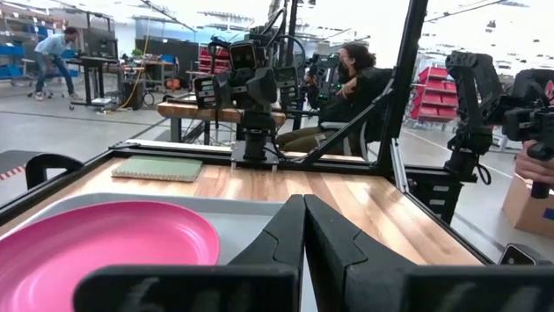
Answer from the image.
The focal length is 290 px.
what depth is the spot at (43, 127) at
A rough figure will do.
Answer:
4.1 m
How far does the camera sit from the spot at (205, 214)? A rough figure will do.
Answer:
0.5 m
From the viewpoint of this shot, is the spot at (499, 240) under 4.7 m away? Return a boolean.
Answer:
true
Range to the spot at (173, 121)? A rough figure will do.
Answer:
1.9 m
